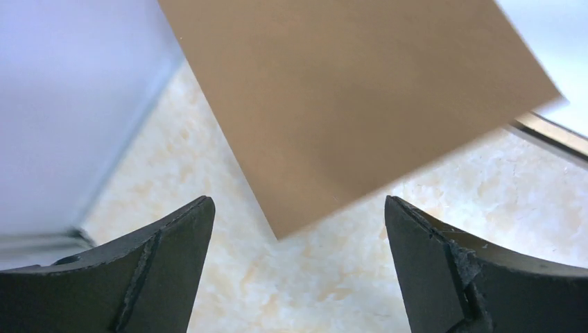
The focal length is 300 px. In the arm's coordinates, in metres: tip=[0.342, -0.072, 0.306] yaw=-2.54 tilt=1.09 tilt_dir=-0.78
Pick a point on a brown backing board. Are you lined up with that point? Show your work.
Brown backing board: at (353, 86)
Going straight down, the gripper lands at: (368, 218)
Gap right in the picture ≈ 0.013 m, after correcting for the viewing angle (in raw pixels, the point is left of the landing spot)
Gap up in the picture ≈ 0.110 m
Picture right, in the arm's axes = (cos(yaw), sin(yaw)) = (cos(-2.54), sin(-2.54)) = (-0.824, -0.566)
Picture up, in the arm's axes = (-sin(yaw), cos(yaw)) = (0.566, -0.824)
Move = gap right · picture right + gap up · picture up = 0.013 · (-0.824, -0.566) + 0.110 · (0.566, -0.824) = (0.052, -0.098) m
Target = tip + move = (0.342, -0.072) + (0.052, -0.098) = (0.394, -0.170) m
Distance to move = √(0.052² + (-0.098)²) = 0.111 m
Lined up (within 0.02 m)? 0.111 ≥ 0.02, so no
